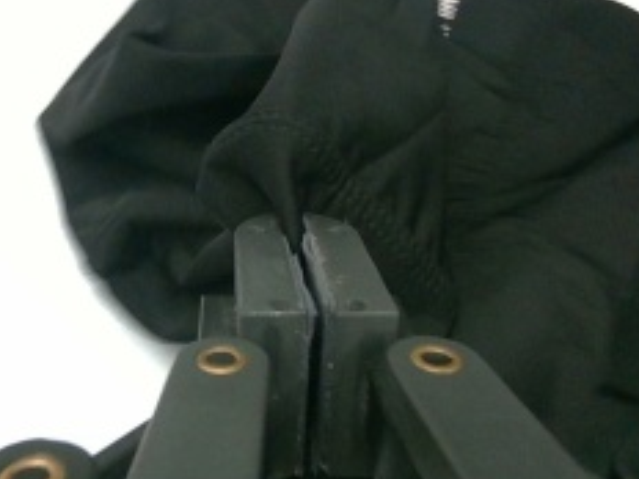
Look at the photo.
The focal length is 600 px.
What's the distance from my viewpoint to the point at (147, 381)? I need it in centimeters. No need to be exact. ~17 cm
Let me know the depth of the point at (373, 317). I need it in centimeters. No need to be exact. ~8 cm
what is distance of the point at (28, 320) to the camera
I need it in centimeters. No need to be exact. ~17 cm
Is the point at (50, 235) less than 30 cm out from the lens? yes
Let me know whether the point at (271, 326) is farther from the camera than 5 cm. yes
